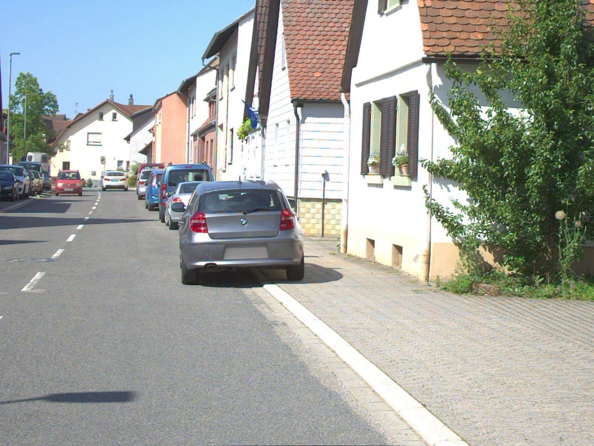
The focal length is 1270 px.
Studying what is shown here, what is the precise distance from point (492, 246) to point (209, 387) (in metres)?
9.24

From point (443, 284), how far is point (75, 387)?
8.75m

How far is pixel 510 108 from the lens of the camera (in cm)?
1618

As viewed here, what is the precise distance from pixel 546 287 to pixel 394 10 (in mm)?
7284

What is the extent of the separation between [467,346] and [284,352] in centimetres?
156

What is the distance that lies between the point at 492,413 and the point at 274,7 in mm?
34574

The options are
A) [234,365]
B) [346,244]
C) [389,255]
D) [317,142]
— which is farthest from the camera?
[317,142]

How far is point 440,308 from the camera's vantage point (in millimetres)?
13972

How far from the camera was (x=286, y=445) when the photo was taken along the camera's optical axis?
22.9 feet

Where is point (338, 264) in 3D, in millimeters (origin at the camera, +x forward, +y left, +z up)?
(20124, -657, -644)

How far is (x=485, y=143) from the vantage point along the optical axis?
1676 cm

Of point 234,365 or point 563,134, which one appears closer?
point 234,365

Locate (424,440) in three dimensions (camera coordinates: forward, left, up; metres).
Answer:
(7.16, -0.72, -1.22)

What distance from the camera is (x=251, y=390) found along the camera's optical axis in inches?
347

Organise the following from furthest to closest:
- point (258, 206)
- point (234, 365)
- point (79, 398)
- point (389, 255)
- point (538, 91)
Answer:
point (389, 255), point (258, 206), point (538, 91), point (234, 365), point (79, 398)

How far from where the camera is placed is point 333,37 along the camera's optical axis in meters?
32.0

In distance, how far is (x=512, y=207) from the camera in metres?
16.5

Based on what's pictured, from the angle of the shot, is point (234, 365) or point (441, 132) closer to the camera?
point (234, 365)

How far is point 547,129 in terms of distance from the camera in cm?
1587

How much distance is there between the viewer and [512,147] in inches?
634

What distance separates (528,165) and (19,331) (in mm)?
7454

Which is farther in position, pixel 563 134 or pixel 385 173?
pixel 385 173

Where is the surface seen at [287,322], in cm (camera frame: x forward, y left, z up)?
(1285, 10, -100)
